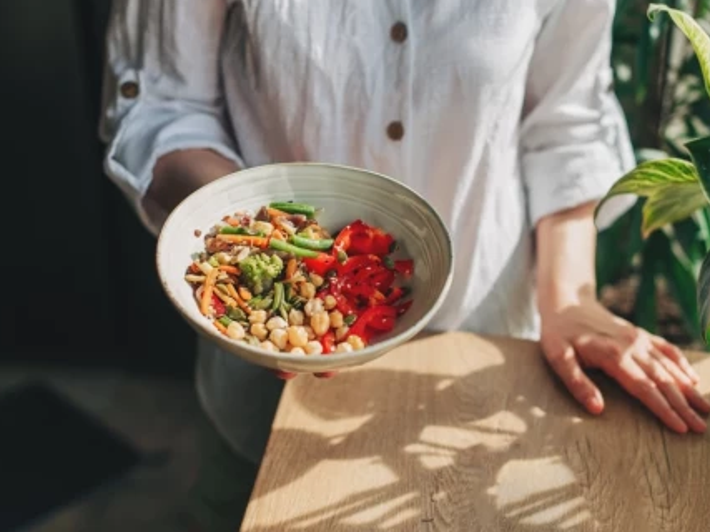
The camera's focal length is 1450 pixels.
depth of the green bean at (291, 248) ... 105 cm.
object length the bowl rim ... 19 cm.
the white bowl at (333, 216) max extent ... 22 cm.
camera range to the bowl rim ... 94 cm.
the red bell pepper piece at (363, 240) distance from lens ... 107 cm.
